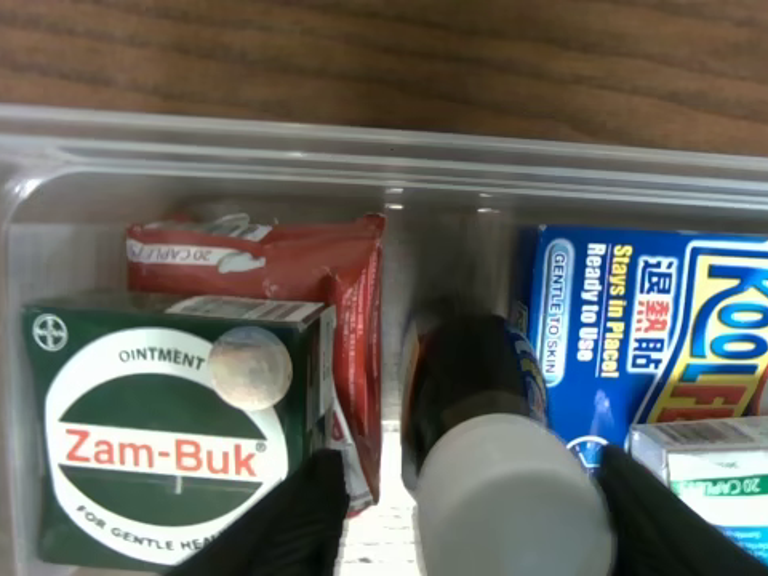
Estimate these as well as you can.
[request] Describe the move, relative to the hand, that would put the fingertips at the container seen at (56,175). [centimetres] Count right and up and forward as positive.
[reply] [-12.9, +3.2, +9.4]
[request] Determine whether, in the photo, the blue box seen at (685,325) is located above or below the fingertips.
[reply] above
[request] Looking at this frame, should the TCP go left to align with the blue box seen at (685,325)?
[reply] no
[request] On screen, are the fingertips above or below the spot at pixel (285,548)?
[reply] above
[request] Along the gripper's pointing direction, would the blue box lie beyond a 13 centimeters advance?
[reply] no
